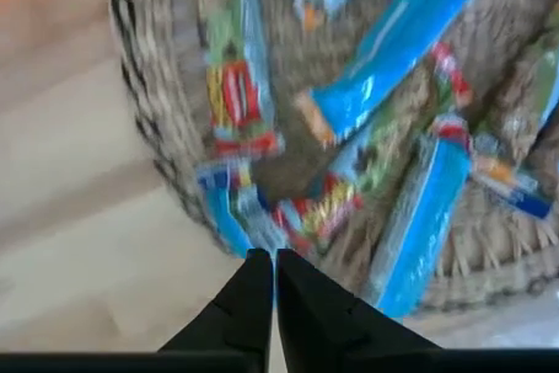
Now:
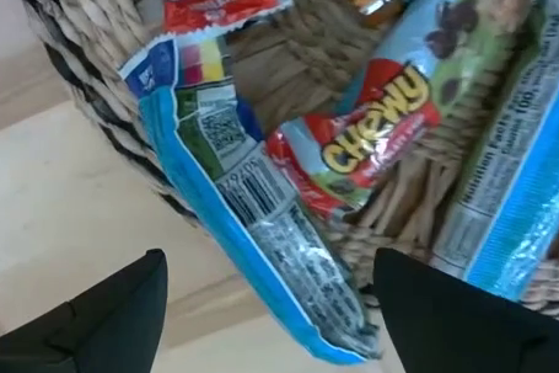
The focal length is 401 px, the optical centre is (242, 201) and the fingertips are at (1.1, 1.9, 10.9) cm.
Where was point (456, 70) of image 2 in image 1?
[369, 177]
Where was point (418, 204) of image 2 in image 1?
[361, 244]
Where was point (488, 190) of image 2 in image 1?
[395, 237]
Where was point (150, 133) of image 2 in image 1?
[213, 211]
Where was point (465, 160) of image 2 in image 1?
[386, 218]
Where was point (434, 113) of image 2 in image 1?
[359, 198]
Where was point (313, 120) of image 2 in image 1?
[296, 200]
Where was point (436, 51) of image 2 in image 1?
[357, 169]
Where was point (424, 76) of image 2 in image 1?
[351, 181]
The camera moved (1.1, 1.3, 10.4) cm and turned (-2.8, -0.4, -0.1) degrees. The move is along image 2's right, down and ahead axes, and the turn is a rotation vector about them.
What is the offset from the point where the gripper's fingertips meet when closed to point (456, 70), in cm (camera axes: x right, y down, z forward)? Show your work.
Same point in image 1: (369, 177)
Lens distortion: small
Without the rotation = (369, 177) rotated by (2.8, 0.4, 0.1) degrees = (373, 157)
Shift in y = 157 - 70 = 87 px
Pixels from centre = 157 - 201 = -44 px
Depth = (focal length × move down - pixels from centre × move ahead) / shift = (401 × 1.3 - (-44) × 10.4) / 87 = (521.3 - (-457.6)) / 87 = 978.9 / 87 = 11.3 cm
Right of the camera = (x - centre x) × depth / focal length = (456 - 242) × 11.3 / 401 = 6.0 cm
Down from the camera = (y - centre y) × depth / focal length = (70 - 201) × 11.3 / 401 = -3.7 cm
Offset = (right, down, depth) - fingertips = (6.0, -3.7, 11.3) - (1.1, 1.9, 10.9) = (4.9, -5.6, 0.4) cm
Between the fingers? no
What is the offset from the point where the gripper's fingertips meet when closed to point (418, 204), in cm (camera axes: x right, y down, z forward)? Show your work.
Same point in image 1: (361, 244)
Lens distortion: small
Without the rotation = (361, 244) rotated by (2.8, 0.4, 0.1) degrees = (364, 225)
Shift in x = 364 - 418 = -54 px
Pixels from centre = 364 - 242 = 122 px
Depth = (focal length × move right - pixels from centre × move ahead) / shift = (401 × 1.1 - 122 × 10.4) / (-54) = (441.1 - 1268.8) / (-54) = -827.7 / (-54) = 15.3 cm
Right of the camera = (x - centre x) × depth / focal length = (418 - 242) × 15.3 / 401 = 6.7 cm
Down from the camera = (y - centre y) × depth / focal length = (204 - 201) × 15.3 / 401 = 0.1 cm
Offset = (right, down, depth) - fingertips = (6.7, 0.1, 15.3) - (1.1, 1.9, 10.9) = (5.6, -1.8, 4.4) cm
Between the fingers? no
